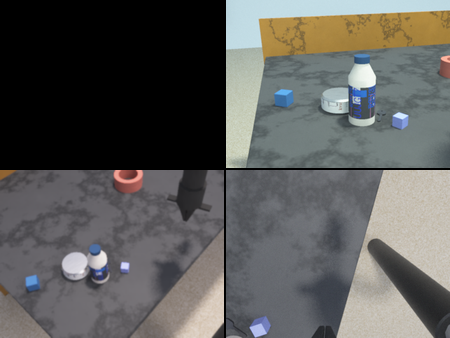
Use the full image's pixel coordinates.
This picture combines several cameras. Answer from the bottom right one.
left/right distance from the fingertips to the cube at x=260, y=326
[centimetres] Estimate: 12.1 centimetres left.
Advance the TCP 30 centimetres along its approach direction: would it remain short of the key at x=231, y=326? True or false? false
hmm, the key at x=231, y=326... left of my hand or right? I'd say left.
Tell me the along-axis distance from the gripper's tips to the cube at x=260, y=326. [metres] Close to 0.138 metres.
